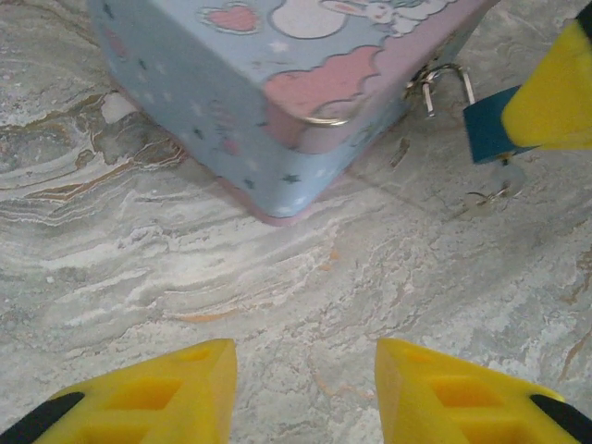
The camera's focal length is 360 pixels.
**Question:** Distance from camera to the padlock at 486,129: does it exceed 7cm? (Y/N)
**Answer:** Y

**Question:** Pick the farther one: the small silvery key at 506,179 or the tin at 231,102. Reply in plain English.
**Answer:** It would be the small silvery key.

**Question:** Report the point-to-point distance between the tin at 231,102 and the padlock at 486,129. No need to be exact. Reply in plain English.
**Answer:** It comes to 10cm.

**Question:** farther from camera: the spot at pixel 80,403 or the spot at pixel 61,74? Reply in plain English.
**Answer:** I think the spot at pixel 61,74.

**Question:** Along the viewing direction, how far away is the spot at pixel 329,94? No need to be exact. Reply in plain English.
**Answer:** The spot at pixel 329,94 sits about 11cm away.

**Question:** Which is farther away in this picture, the spot at pixel 215,109 or the spot at pixel 483,315? Reply in plain English.
**Answer:** The spot at pixel 483,315 sits farther back.

